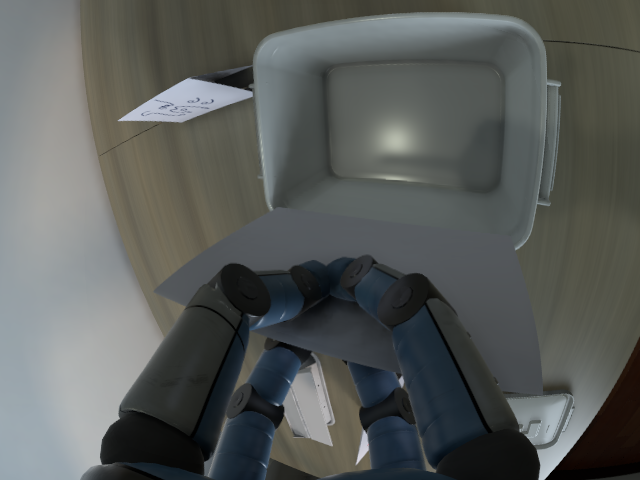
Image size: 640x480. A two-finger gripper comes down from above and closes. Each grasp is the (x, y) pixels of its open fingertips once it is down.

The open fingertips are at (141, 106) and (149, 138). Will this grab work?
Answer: No

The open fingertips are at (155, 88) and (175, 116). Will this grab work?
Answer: Yes

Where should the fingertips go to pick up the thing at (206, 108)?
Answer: [[148, 92], [155, 126]]

